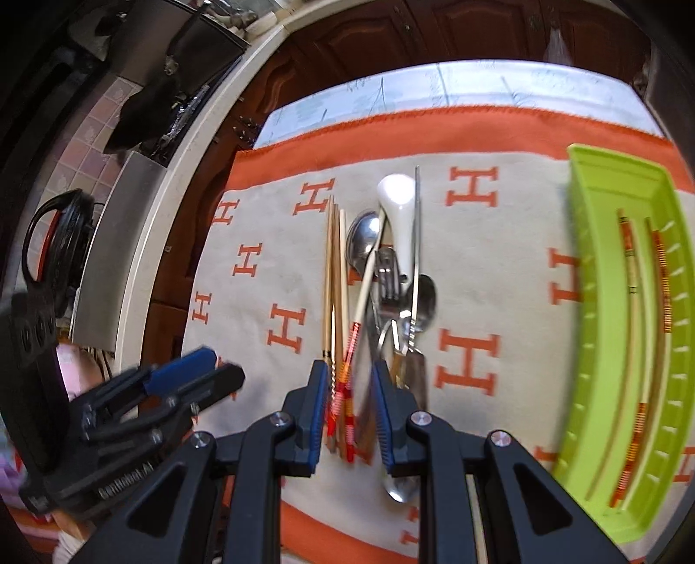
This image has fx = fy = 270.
I'd like the distance from the camera to the spot at [321, 174]. Measure in cm.
roughly 28.3 cm
Estimate the real-world distance between the spot at [319, 191] and the spot at [548, 326]. Measure in cm.
roughly 25.8 cm
How far does the spot at [430, 509] lie from the point of view of this shot (cm)?
roughly 4.4 cm
Is the spot at [548, 326] farther from the camera than the spot at [389, 285], or is it the other way around?
the spot at [389, 285]
am i right that the spot at [428, 316] is further from camera than the spot at [223, 211]
Reply YES or NO.
NO
